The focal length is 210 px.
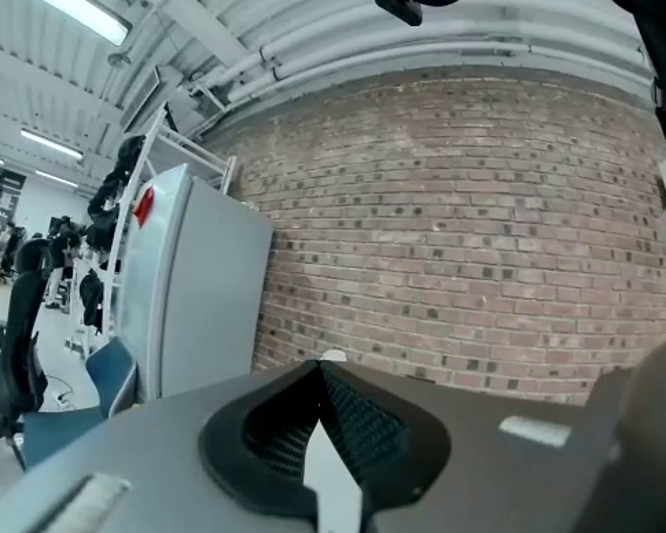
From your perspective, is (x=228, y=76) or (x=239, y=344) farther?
(x=228, y=76)

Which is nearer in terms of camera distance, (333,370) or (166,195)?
(333,370)

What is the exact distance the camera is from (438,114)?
831mm

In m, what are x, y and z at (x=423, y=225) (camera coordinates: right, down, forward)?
(0.369, -0.163, 0.808)

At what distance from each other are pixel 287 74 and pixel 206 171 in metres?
0.84

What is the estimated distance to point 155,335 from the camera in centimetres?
51.4

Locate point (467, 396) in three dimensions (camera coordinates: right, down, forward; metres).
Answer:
(0.054, 0.051, 0.067)

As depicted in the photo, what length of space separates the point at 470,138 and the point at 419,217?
1.526 ft

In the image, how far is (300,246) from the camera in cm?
102.5

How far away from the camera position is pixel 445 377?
0.69m

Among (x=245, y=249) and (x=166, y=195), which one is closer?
(x=166, y=195)

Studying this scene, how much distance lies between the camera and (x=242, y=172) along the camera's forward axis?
1.32 m

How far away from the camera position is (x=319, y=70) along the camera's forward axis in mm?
956

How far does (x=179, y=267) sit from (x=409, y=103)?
1.30 metres

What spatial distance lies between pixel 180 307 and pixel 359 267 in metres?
0.71

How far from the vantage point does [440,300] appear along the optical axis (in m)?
0.74

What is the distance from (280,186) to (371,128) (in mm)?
598

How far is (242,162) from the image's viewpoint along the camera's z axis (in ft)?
4.40

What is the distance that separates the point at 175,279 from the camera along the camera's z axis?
22.60 inches

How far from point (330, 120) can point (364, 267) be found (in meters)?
0.91

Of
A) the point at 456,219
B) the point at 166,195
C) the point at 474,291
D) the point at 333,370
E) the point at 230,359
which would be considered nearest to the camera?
the point at 333,370

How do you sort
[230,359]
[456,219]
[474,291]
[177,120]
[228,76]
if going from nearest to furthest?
[474,291]
[456,219]
[230,359]
[228,76]
[177,120]

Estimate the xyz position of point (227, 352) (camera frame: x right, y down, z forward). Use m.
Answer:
(-0.458, 0.382, 0.807)
